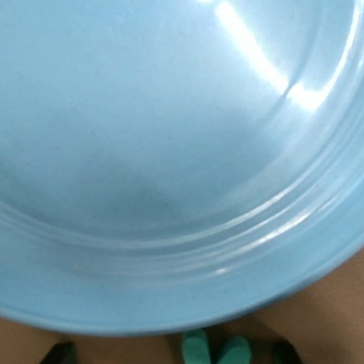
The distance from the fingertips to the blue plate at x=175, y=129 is 9.1 centimeters.
